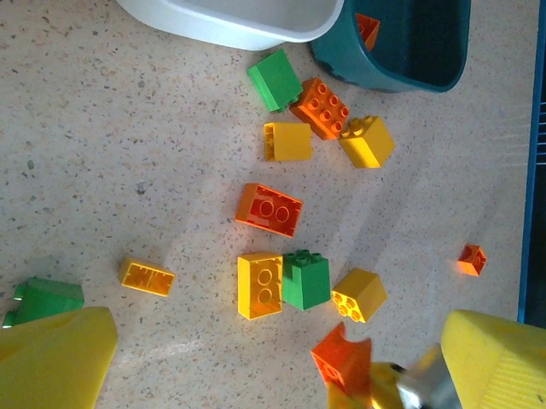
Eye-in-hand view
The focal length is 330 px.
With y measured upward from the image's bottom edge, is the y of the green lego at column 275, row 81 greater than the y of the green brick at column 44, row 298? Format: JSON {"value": "yes"}
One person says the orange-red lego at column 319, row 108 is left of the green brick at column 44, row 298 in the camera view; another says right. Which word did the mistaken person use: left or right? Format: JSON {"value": "left"}
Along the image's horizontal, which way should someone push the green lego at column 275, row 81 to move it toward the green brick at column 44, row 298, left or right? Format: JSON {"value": "left"}
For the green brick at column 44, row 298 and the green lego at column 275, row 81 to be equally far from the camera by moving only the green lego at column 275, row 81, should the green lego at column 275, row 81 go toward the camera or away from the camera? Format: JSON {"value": "toward the camera"}
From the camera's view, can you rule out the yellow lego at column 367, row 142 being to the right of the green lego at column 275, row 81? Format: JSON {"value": "no"}
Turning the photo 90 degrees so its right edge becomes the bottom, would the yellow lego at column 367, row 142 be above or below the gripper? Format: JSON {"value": "below"}
